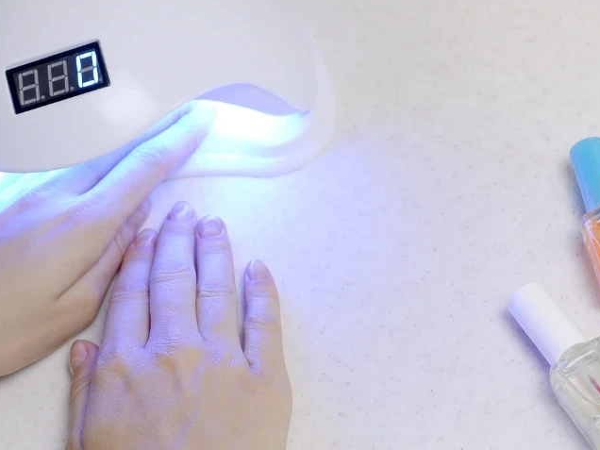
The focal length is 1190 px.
For a two-finger grasp, how wide is the white bottle cap seen at <543, 322>? Reply in plain English.
1.7cm or so.
Depth of the white bottle cap seen at <543, 322> from the viewer? Reply in plain English.
Roughly 47.5cm from the viewpoint.
